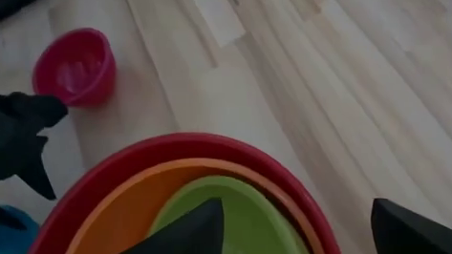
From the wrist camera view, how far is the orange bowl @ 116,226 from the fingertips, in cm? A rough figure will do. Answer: 22 cm
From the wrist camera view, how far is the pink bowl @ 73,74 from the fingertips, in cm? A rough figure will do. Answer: 45 cm
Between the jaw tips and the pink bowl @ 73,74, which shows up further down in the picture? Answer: the jaw tips
